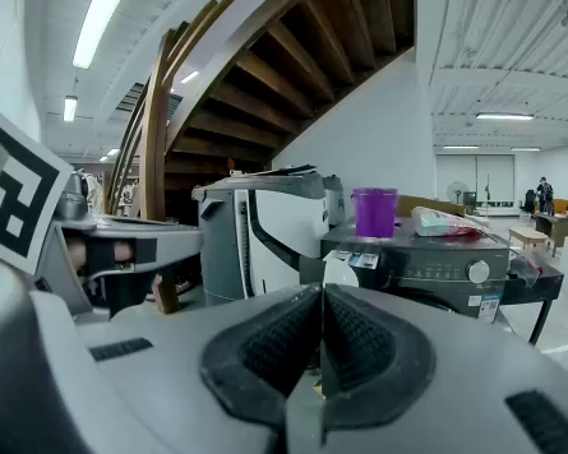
Tell me which of the grey-and-white appliance at x=257, y=236 and the purple cup at x=374, y=213 is more distant from the lens.
The grey-and-white appliance.
please estimate depth for the wooden staircase at x=300, y=52
1.051 m.
the depth at the dark washing machine at x=443, y=272?
0.433 m.
